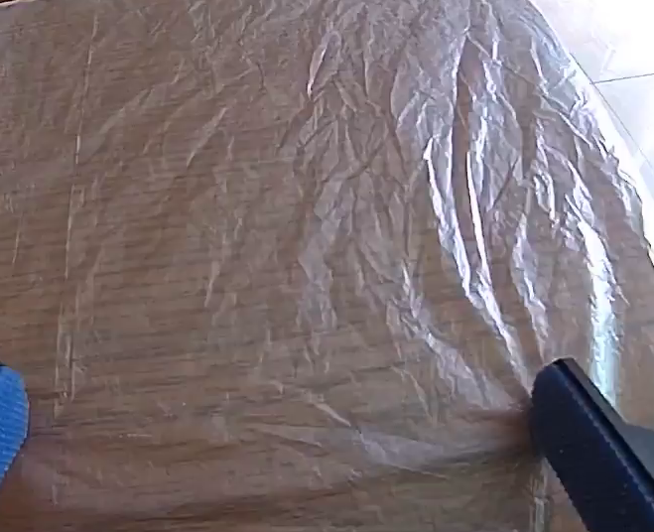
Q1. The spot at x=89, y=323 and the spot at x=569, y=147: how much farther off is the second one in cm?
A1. 3.1 cm

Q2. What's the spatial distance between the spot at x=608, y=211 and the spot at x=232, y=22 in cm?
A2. 11.8 cm

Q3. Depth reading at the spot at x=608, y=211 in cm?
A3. 14.0 cm

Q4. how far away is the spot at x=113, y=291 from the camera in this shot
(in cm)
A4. 12.3 cm

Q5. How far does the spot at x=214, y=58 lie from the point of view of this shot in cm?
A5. 16.0 cm

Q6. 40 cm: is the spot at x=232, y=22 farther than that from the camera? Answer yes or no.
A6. no

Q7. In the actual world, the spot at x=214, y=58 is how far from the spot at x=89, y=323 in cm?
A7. 8.3 cm

